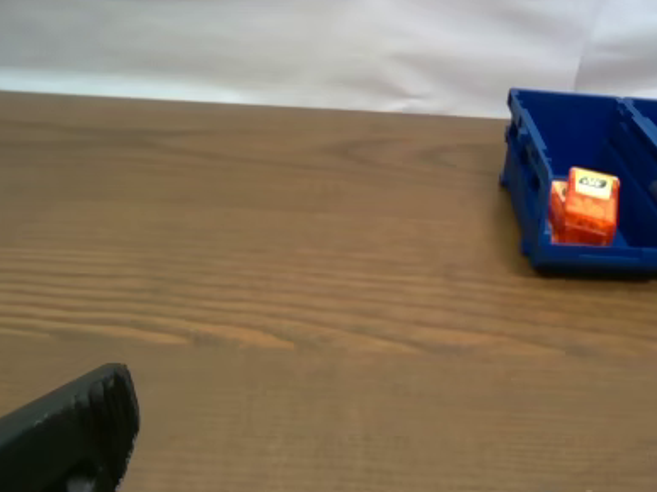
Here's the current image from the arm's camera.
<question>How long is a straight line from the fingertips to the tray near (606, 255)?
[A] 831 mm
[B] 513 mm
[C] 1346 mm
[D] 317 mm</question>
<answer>D</answer>
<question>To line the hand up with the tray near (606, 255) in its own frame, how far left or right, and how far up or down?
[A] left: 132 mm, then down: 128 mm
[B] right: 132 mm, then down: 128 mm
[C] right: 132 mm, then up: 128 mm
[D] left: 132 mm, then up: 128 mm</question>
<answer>B</answer>
